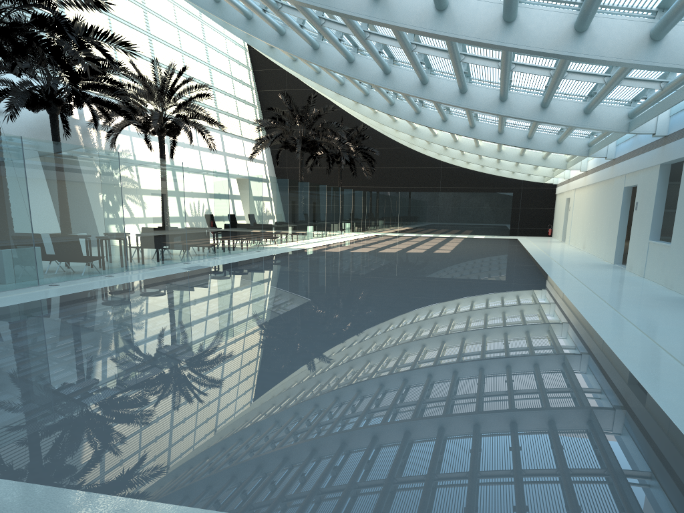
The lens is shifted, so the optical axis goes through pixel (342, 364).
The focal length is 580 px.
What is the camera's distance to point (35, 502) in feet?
10.1

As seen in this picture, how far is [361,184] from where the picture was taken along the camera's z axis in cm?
3932

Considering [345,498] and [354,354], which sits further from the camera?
[354,354]

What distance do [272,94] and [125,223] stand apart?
98.1 feet

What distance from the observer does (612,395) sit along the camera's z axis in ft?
16.7

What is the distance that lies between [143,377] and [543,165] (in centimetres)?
2367

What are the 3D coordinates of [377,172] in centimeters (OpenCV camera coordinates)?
(238, -1286, 3883)

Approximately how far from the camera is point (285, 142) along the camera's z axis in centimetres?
2816

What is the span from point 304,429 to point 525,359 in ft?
10.3

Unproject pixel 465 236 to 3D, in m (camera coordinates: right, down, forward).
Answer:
(7.72, -7.98, 36.28)

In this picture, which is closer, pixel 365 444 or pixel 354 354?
pixel 365 444

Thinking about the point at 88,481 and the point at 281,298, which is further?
the point at 281,298

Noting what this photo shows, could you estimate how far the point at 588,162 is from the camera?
79.6 feet

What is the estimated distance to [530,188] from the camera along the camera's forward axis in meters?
36.8

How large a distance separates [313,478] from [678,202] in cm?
1179

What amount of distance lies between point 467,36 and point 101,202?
27.1ft

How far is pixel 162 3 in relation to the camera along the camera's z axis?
28.7 metres

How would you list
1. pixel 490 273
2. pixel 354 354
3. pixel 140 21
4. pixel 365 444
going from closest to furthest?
pixel 365 444, pixel 354 354, pixel 490 273, pixel 140 21

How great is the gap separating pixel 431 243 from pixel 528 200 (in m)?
12.2

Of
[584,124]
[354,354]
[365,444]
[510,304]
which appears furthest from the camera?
[584,124]

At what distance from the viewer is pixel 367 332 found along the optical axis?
749 centimetres

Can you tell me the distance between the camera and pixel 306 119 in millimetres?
27637

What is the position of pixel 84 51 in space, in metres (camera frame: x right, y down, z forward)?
(-4.47, -5.45, 10.12)
